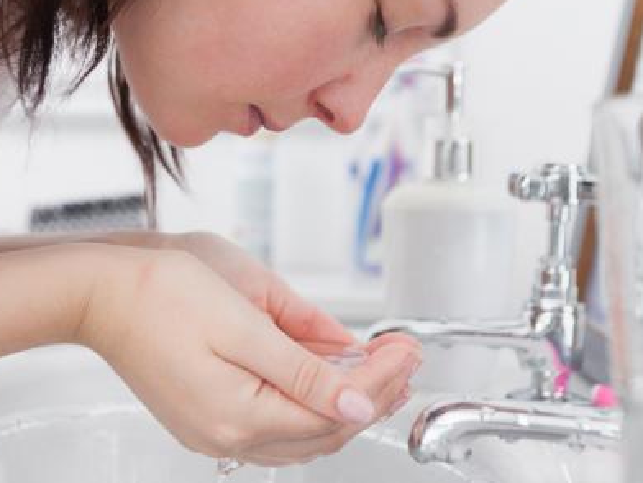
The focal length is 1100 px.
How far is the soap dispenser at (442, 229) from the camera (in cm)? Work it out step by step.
Edges: (442, 66), (452, 392)
Real size ≈ 25.0 cm
Apparent size = sqrt((452 - 442)^2 + (392 - 66)^2) = 326 px
Distance = focal length * real size / apparent size = 1100 * 25.0 / 326 = 84.4 cm
